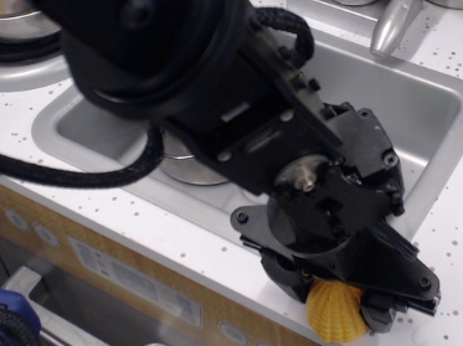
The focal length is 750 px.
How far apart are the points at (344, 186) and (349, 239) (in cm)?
5.2
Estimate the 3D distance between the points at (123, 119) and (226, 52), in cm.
3.1
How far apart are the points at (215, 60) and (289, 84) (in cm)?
3.8
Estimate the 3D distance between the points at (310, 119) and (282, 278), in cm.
16.5
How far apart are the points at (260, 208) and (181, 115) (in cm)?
16.3
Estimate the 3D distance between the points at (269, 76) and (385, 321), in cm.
18.6
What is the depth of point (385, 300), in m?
0.345
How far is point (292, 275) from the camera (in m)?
0.373
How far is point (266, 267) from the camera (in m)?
0.363
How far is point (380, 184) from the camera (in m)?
0.280
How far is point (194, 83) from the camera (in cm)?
17.6
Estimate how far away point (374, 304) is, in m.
0.345
